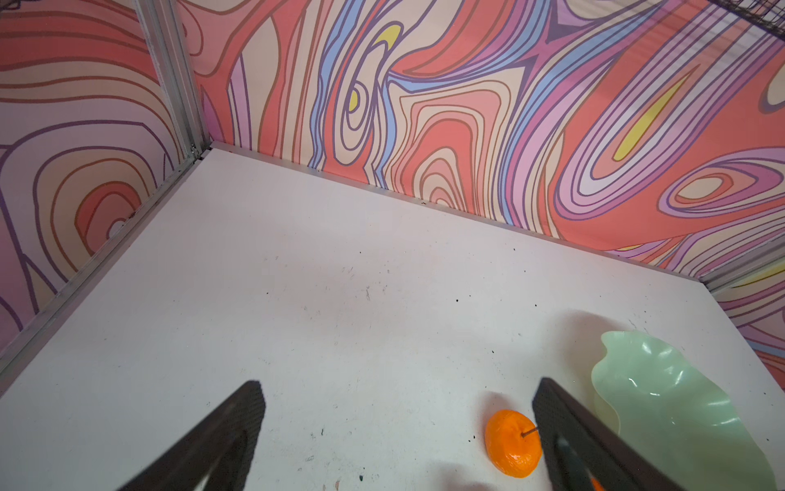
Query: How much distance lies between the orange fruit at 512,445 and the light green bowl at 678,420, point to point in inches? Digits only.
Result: 11.8
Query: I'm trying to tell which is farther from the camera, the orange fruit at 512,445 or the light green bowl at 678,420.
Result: light green bowl
